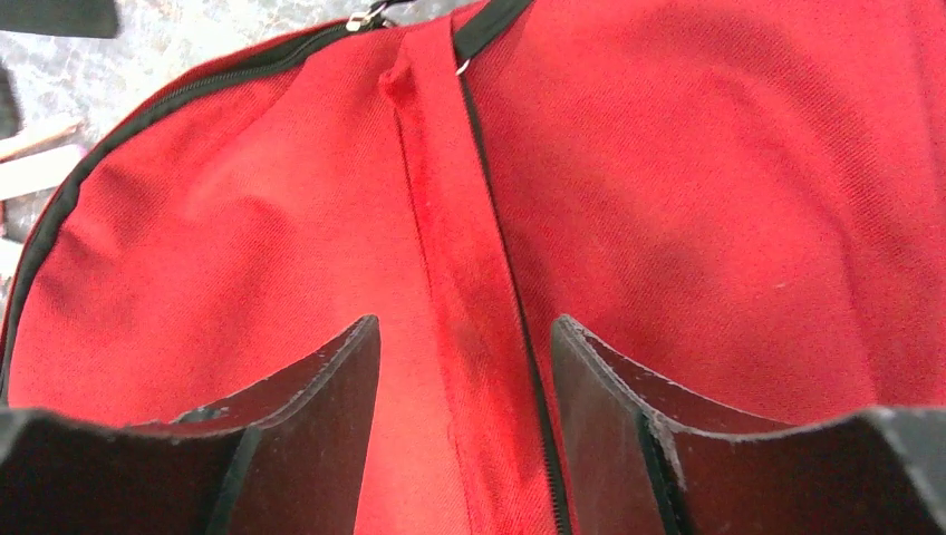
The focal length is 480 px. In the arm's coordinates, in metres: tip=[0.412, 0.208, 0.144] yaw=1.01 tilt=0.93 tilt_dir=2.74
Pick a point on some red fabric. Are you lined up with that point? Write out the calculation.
Red fabric: pixel (714, 130)
Spot straight below the gripper: (475, 319)
Error right in the image ≈ 0.080 m
Error up in the image ≈ 0.063 m
Image right, in the arm's axes = (cos(yaw), sin(yaw)) = (cos(1.01), sin(1.01)) = (0.532, 0.847)
Image up, in the arm's axes = (-sin(yaw), cos(yaw)) = (-0.847, 0.532)
Move = error right × image right + error up × image up = 0.080 × (0.532, 0.847) + 0.063 × (-0.847, 0.532) = (-0.011, 0.101) m
Goal = tip + move = (0.412, 0.208) + (-0.011, 0.101) = (0.401, 0.309) m
Distance to move = √((-0.011)² + 0.101²) = 0.102 m
Lined up (within 0.02 m)? 0.102 ≥ 0.02, so no
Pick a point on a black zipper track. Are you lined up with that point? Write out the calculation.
Black zipper track: pixel (474, 125)
Spot straight below the gripper: (475, 319)
Error right in the image ≈ 0.000 m
Error up in the image ≈ 0.066 m
Image right, in the arm's axes = (cos(yaw), sin(yaw)) = (cos(1.01), sin(1.01)) = (0.532, 0.847)
Image up, in the arm's axes = (-sin(yaw), cos(yaw)) = (-0.847, 0.532)
Move = error right × image right + error up × image up = 0.000 × (0.532, 0.847) + 0.066 × (-0.847, 0.532) = (-0.056, 0.035) m
Goal = tip + move = (0.412, 0.208) + (-0.056, 0.035) = (0.356, 0.243) m
Distance to move = √((-0.056)² + 0.035²) = 0.066 m
Lined up (within 0.02 m)? 0.066 ≥ 0.02, so no
